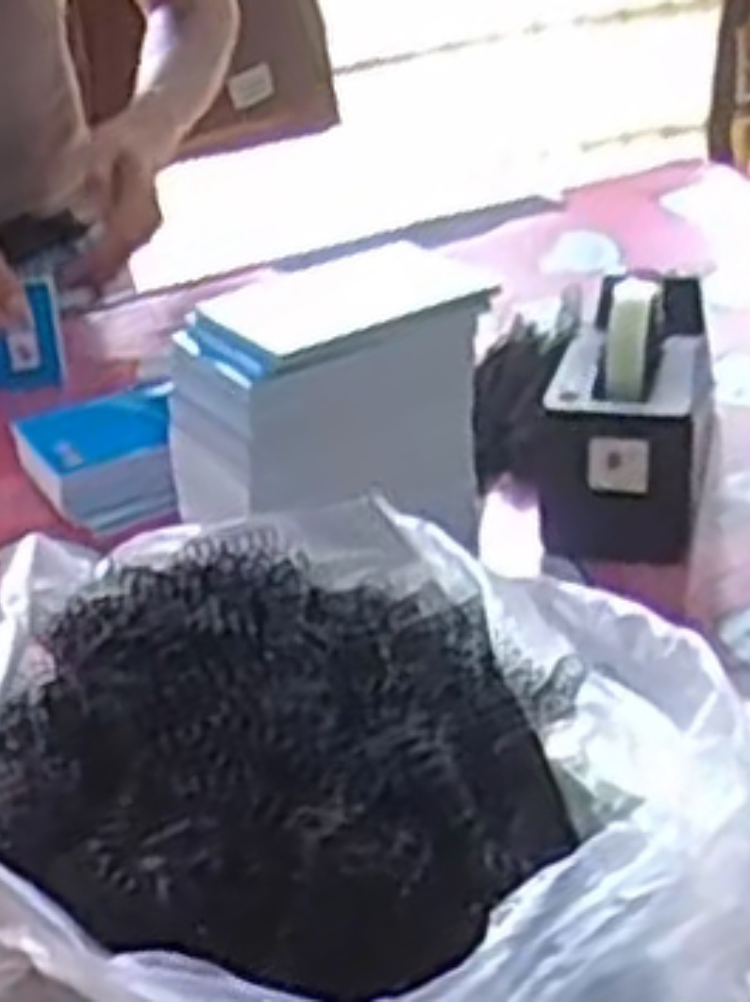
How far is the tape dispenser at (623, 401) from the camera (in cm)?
101.7
